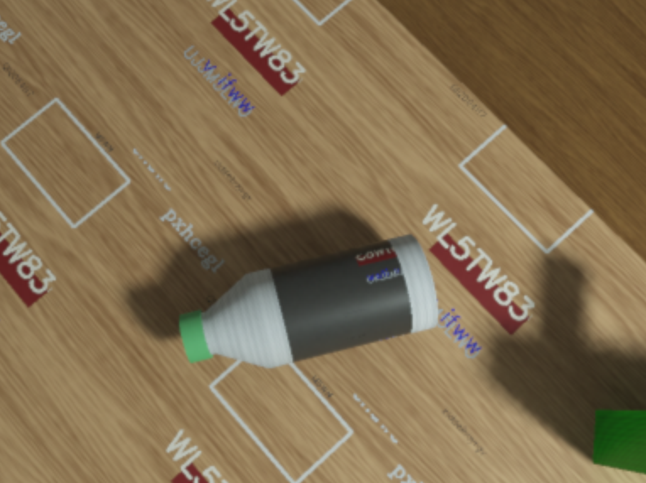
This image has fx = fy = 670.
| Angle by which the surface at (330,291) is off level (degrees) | 5 |
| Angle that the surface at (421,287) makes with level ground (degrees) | 16 |
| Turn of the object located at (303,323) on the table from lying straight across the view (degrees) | 15 |
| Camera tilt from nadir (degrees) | 14 |
